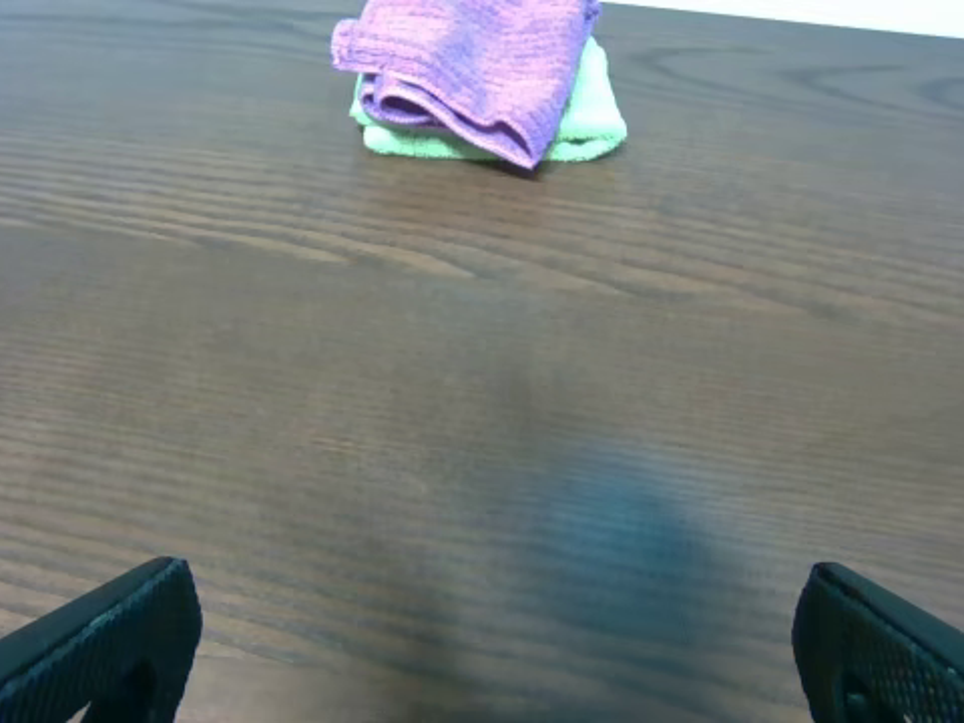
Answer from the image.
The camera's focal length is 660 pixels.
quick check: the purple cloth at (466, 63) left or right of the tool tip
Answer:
left
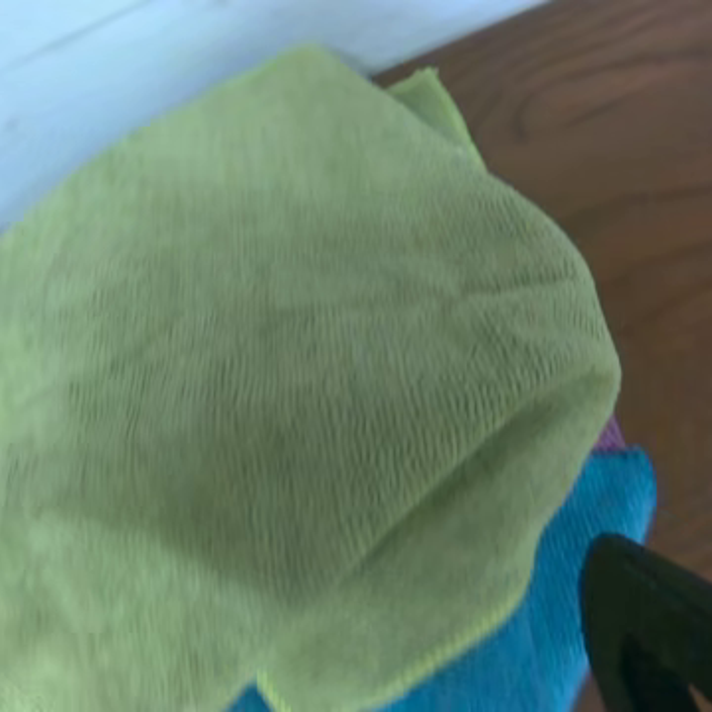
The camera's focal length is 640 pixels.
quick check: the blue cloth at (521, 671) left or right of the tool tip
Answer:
right
